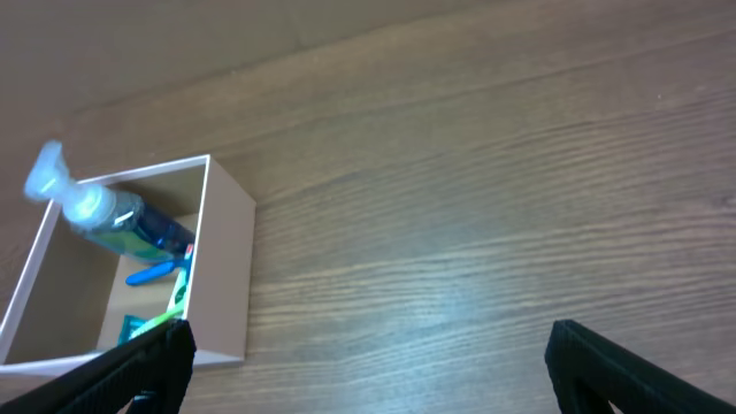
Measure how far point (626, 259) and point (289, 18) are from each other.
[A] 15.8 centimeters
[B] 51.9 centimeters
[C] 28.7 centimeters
B
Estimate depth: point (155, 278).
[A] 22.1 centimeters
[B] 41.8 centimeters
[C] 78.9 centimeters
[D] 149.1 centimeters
B
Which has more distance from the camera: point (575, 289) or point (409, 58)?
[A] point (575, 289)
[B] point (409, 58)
B
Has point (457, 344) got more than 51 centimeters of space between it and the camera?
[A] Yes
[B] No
B
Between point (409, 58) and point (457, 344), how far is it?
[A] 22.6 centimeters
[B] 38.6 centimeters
B
